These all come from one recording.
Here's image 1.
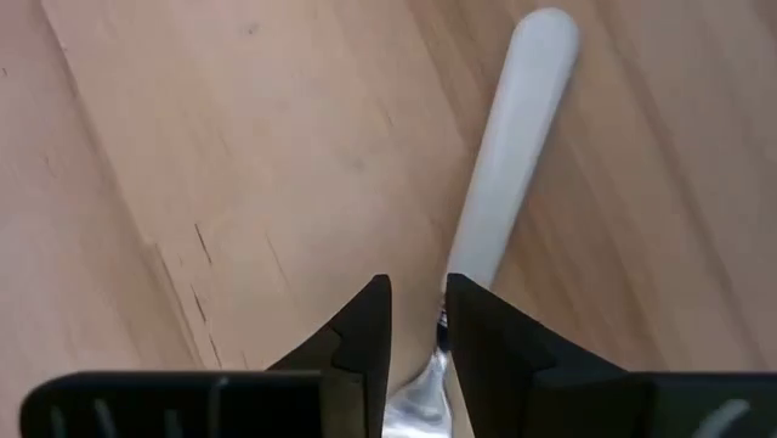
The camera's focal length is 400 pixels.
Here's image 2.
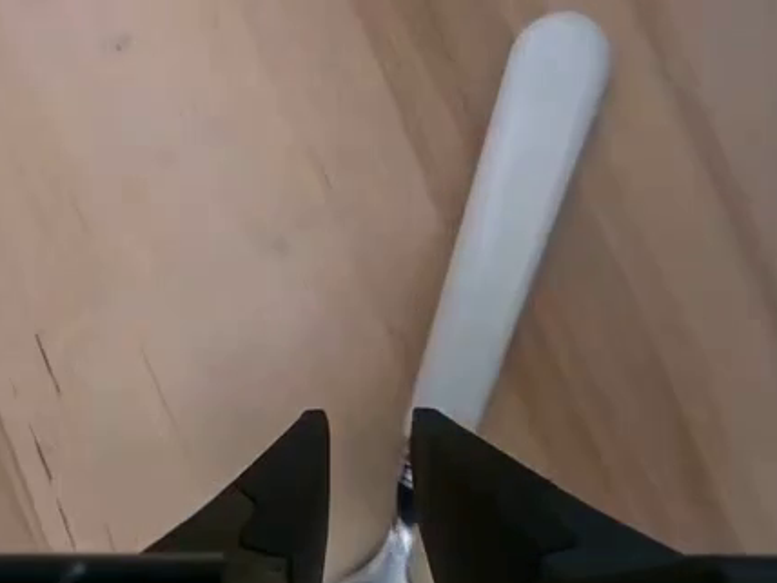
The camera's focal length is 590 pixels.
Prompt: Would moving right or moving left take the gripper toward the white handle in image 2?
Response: right

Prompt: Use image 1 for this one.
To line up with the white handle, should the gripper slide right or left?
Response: right

